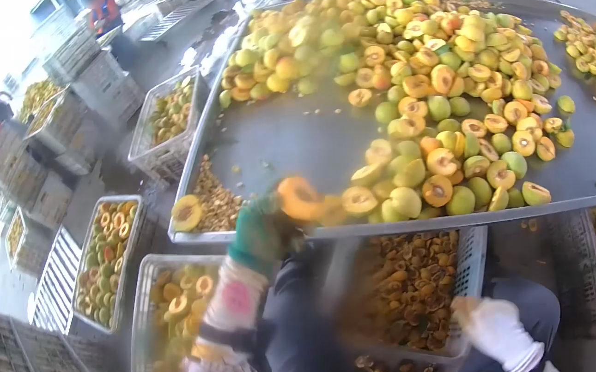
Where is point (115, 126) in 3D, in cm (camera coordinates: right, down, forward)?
(-145.6, -46.6, 186.9)

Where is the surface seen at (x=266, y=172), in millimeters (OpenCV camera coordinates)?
(-76, -32, 681)

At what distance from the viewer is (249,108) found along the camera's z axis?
0.835m

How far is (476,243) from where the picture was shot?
61.7 cm

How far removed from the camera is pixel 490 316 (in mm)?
300

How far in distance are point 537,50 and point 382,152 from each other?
77.8 cm

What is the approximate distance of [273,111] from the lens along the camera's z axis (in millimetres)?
805

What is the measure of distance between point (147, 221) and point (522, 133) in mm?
1299

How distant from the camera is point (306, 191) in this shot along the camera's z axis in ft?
1.289

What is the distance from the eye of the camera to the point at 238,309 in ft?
1.107

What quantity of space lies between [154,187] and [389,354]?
52.84 inches

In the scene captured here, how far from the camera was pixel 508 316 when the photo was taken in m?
0.286

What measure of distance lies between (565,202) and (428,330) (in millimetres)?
511

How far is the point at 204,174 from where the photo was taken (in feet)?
2.385

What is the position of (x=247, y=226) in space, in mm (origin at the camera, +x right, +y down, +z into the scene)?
(-65, 51, 358)

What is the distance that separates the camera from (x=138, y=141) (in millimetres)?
1246
